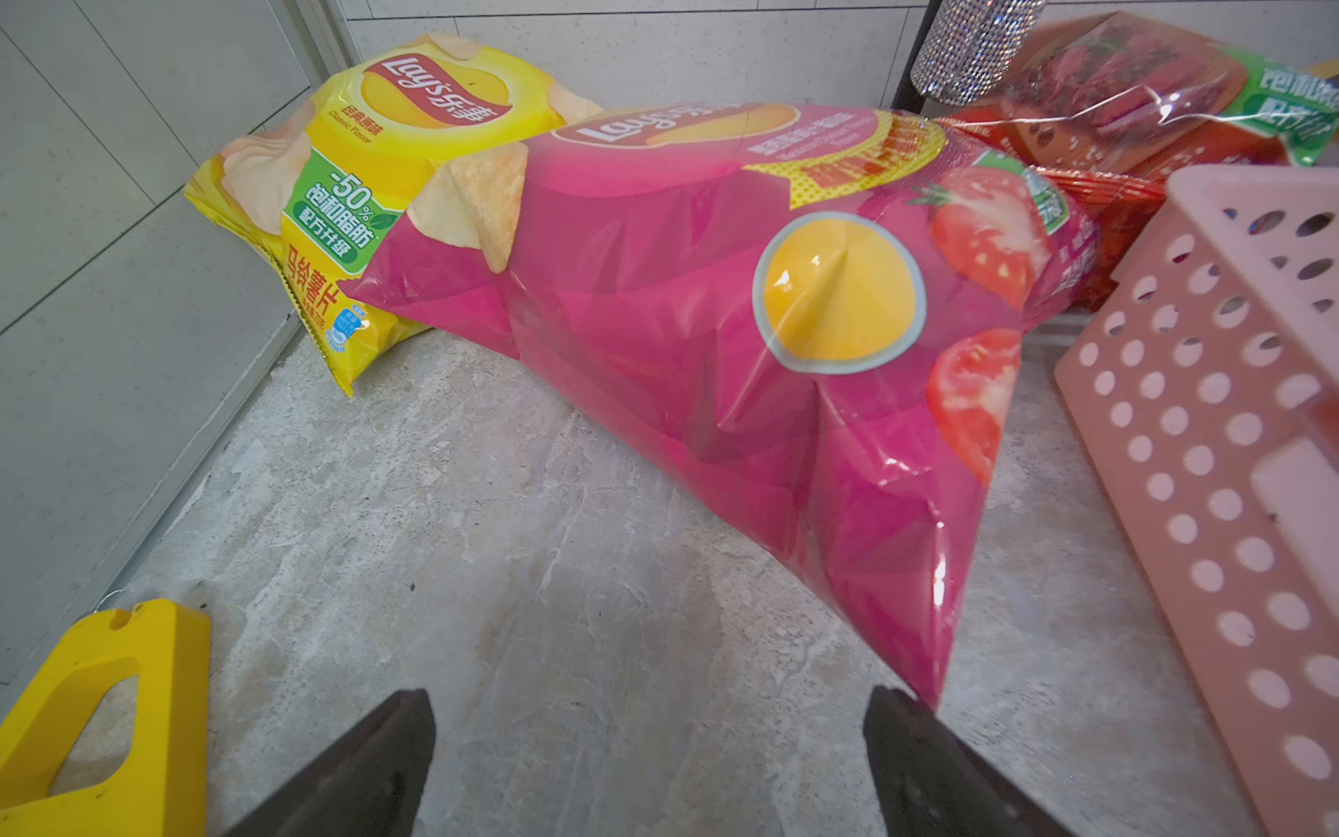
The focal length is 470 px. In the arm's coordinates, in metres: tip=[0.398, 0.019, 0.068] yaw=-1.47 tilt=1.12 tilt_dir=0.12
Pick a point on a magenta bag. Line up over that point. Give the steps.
Magenta bag: at (774, 283)
Where the gripper would land: (662, 736)
Gap right in the picture ≈ 0.029 m
Gap up in the picture ≈ 0.070 m
Picture right, in the arm's axes = (cos(yaw), sin(yaw)) = (cos(-1.47), sin(-1.47)) = (0.101, -0.995)
Picture up, in the arm's axes = (-sin(yaw), cos(yaw)) = (0.995, 0.101)
Move = gap right * picture right + gap up * picture up = 0.029 * (0.101, -0.995) + 0.070 * (0.995, 0.101) = (0.073, -0.022) m
Target = tip + move = (0.398, 0.019) + (0.073, -0.022) = (0.471, -0.003) m
Length of the move = sqrt(0.073^2 + (-0.022)^2) = 0.076 m
Already lined up (within 0.02 m)? 0.076 >= 0.02, so no
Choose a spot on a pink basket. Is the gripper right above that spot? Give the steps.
Pink basket: at (1197, 376)
Where the gripper would land: (662, 736)
Gap right in the picture ≈ 0.173 m
Gap up in the picture ≈ 0.085 m
Picture right, in the arm's axes = (cos(yaw), sin(yaw)) = (cos(-1.47), sin(-1.47)) = (0.101, -0.995)
Picture up, in the arm's axes = (-sin(yaw), cos(yaw)) = (0.995, 0.101)
Move = gap right * picture right + gap up * picture up = 0.173 * (0.101, -0.995) + 0.085 * (0.995, 0.101) = (0.102, -0.164) m
Target = tip + move = (0.398, 0.019) + (0.102, -0.164) = (0.500, -0.145) m
Length of the move = sqrt(0.102^2 + (-0.164)^2) = 0.193 m
Lined up (within 0.02 m)? 0.193 >= 0.02, so no
